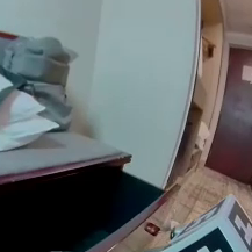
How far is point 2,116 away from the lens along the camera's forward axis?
34.6 cm

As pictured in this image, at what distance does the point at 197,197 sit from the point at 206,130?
2.995ft

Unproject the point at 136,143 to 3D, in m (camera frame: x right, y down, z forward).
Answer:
(0.067, 0.107, 1.160)

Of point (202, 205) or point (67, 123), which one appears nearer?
point (67, 123)

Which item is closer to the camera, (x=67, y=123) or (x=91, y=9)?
(x=67, y=123)

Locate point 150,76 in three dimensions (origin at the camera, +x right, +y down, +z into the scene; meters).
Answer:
(0.151, -0.294, 1.127)

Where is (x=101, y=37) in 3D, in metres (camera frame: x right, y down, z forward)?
(-0.137, -0.640, 1.278)

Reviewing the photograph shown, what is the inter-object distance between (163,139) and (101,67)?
0.65m

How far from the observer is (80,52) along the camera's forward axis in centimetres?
116.5

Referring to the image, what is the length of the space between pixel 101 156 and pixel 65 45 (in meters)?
0.82

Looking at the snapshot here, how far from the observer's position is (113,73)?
1239 millimetres

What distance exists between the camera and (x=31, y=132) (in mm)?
384

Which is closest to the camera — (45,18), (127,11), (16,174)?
(16,174)

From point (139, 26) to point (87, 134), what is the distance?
81.7cm

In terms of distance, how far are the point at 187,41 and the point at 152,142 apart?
597mm

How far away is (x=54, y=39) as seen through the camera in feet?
1.92

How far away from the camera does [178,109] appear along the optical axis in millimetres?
1054

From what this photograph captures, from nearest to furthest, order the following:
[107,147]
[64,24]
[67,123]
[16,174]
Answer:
[16,174] < [107,147] < [67,123] < [64,24]

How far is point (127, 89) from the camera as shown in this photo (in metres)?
1.20

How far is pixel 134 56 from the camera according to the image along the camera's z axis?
117.0cm

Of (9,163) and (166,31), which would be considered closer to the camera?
(9,163)

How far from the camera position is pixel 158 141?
1.10 meters

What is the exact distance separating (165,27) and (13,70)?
90.5cm
